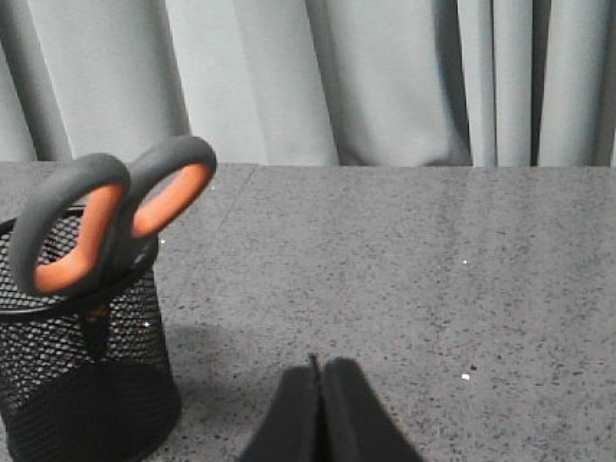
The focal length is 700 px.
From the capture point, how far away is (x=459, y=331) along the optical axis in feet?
1.28

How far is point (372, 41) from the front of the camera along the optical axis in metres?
0.58

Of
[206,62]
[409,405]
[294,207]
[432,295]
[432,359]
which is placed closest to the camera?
[409,405]

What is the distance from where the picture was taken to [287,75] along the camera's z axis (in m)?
0.58

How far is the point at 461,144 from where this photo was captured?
2.014ft

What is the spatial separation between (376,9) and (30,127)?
34.2 centimetres

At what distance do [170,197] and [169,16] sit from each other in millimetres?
353

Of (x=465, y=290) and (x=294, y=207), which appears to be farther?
(x=294, y=207)

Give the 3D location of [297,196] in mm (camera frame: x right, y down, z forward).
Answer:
(-8, -27, 551)

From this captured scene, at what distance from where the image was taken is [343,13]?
57.9cm

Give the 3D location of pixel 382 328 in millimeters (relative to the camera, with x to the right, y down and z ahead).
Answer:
(42, 56, 399)

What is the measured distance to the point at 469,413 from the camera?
0.34 metres

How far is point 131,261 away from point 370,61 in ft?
1.20

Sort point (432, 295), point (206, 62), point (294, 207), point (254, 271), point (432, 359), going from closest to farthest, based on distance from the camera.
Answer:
point (432, 359)
point (432, 295)
point (254, 271)
point (294, 207)
point (206, 62)

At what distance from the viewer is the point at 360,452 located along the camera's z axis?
8.4cm

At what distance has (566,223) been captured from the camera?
1.591 feet

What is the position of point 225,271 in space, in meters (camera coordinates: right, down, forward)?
(-0.055, 0.027, 0.466)

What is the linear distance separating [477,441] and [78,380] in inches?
6.97

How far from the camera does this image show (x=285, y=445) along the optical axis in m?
0.09

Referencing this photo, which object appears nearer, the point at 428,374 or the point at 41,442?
the point at 41,442

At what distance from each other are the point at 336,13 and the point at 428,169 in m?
0.15

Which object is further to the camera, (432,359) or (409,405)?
(432,359)

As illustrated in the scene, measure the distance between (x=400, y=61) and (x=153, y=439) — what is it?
379 mm
